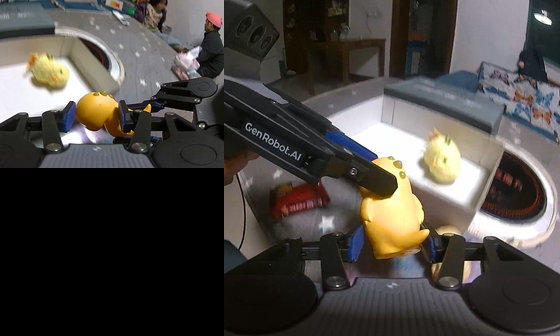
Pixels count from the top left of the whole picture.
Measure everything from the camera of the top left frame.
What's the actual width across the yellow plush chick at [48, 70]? 6 cm
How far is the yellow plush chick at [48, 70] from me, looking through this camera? 26 cm
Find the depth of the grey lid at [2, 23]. 29 cm
